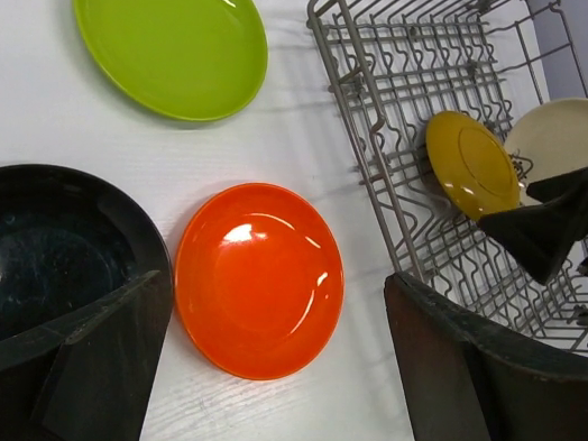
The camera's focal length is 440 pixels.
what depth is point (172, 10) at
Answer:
The camera is 343 millimeters from point (172, 10).
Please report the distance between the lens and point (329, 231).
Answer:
380 millimeters, roughly.
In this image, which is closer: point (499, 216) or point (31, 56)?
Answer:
Point (31, 56) is closest.
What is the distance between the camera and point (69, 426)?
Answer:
Its depth is about 85 millimeters.
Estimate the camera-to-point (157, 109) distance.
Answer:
Roughly 313 millimeters from the viewpoint.
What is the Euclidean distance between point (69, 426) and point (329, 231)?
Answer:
About 306 millimeters apart.
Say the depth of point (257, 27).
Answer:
Close to 377 millimeters.
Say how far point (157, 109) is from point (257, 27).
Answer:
Roughly 126 millimeters.
